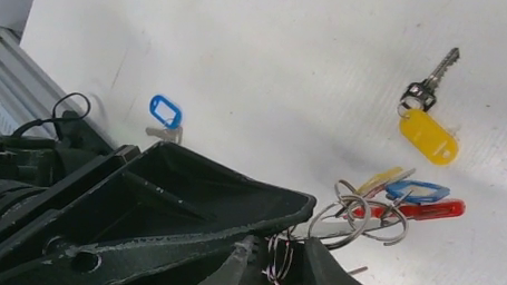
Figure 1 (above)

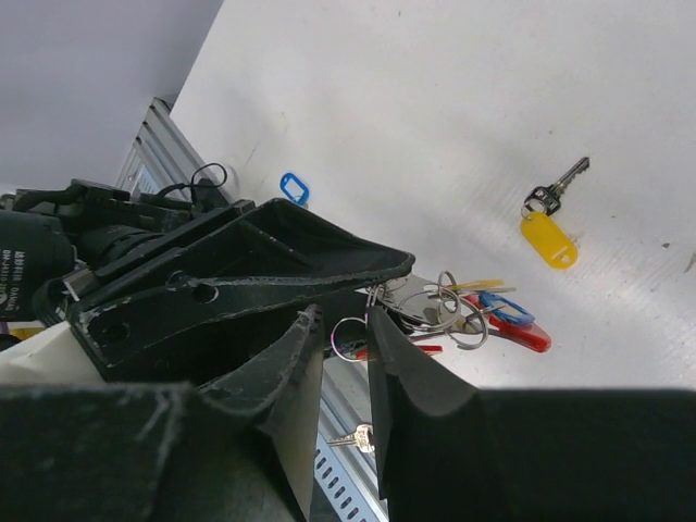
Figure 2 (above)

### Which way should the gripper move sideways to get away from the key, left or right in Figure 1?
left

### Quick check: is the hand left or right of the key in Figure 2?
left

